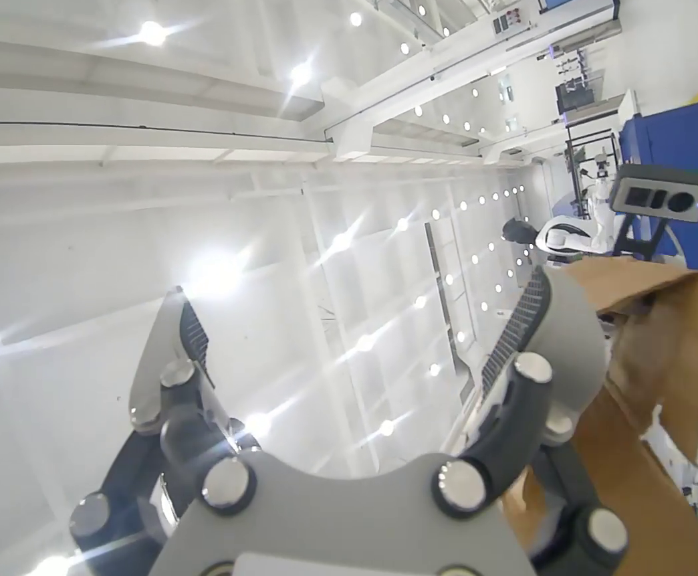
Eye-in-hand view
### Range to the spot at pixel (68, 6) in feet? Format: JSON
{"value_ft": 8.3}

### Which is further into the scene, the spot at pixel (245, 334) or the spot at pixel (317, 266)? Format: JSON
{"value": "spot at pixel (317, 266)"}

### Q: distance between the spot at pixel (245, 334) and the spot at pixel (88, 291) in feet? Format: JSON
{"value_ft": 6.0}

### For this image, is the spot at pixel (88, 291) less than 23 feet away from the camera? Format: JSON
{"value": true}

